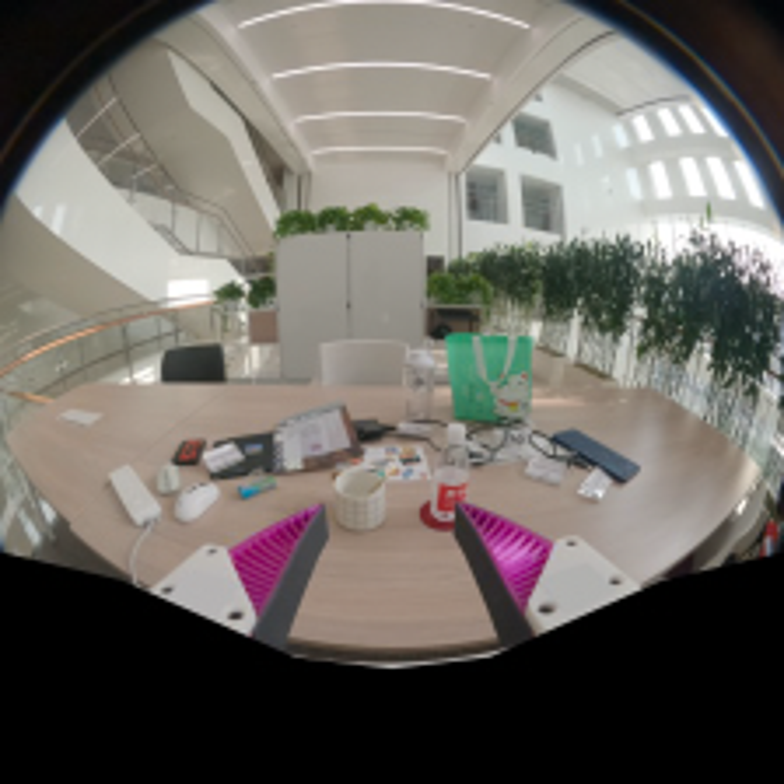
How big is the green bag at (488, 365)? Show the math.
True size ≈ 23.6 cm
Endpoints: (488, 337), (488, 418)
Apparent size = 418 - 337 = 81 px
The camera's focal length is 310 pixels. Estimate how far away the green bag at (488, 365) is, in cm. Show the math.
Depth = focal length * true size / apparent size = 310 * 23.6 / 81 = 90.3 cm
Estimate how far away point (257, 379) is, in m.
3.696
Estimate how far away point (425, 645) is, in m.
0.271
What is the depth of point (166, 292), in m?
3.150
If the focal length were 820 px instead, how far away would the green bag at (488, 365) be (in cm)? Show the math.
Depth = focal length * true size / apparent size = 820 * 23.6 / 81 = 238.9 cm
